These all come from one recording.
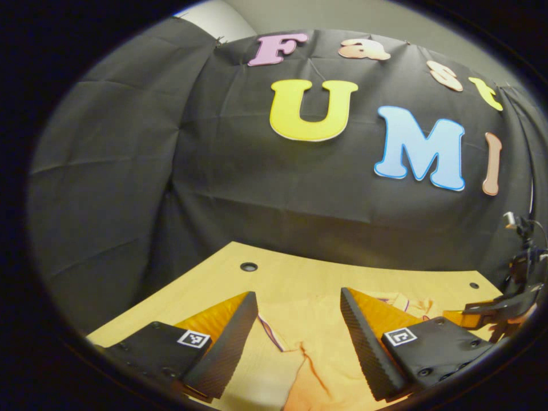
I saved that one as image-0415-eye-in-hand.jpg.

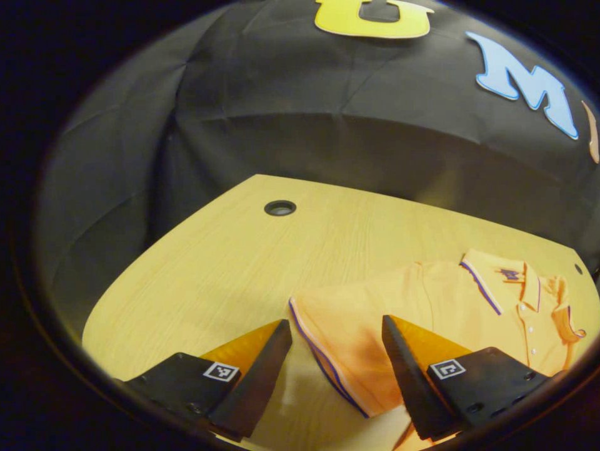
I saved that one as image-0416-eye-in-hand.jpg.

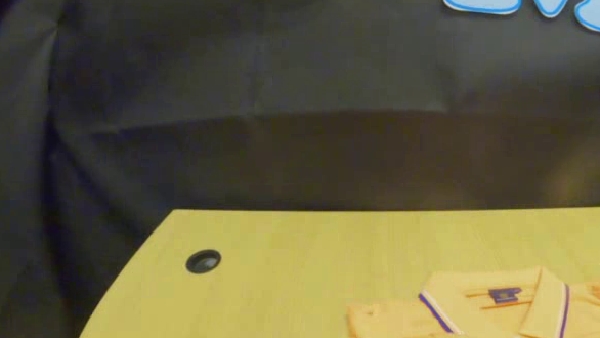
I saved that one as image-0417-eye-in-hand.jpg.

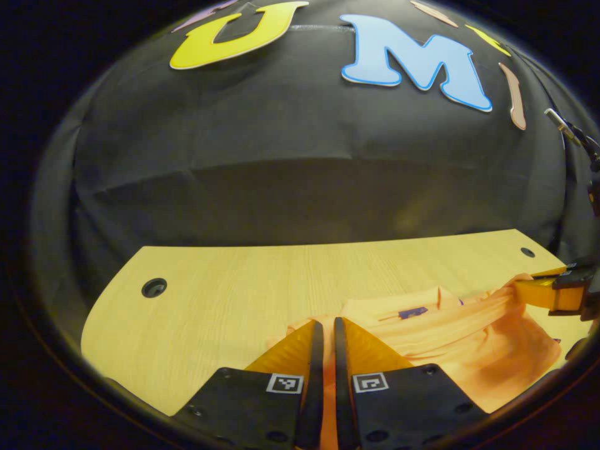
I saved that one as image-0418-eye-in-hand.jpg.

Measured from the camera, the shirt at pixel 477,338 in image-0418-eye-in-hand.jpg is 5.2 inches away.
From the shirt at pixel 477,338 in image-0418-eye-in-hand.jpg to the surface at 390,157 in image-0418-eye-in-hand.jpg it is 14.2 inches.
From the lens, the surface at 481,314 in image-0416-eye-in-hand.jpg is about 5.3 inches away.
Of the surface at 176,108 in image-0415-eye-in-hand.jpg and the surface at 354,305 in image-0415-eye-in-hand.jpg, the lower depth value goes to the surface at 354,305 in image-0415-eye-in-hand.jpg.
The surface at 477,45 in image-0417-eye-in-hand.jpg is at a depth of 15.9 inches.
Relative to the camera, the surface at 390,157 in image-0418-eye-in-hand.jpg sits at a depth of 12.6 inches.
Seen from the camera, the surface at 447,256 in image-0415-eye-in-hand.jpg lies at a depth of 18.4 inches.
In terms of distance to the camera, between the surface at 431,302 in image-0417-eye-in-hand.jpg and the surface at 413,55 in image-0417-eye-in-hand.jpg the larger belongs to the surface at 413,55 in image-0417-eye-in-hand.jpg.
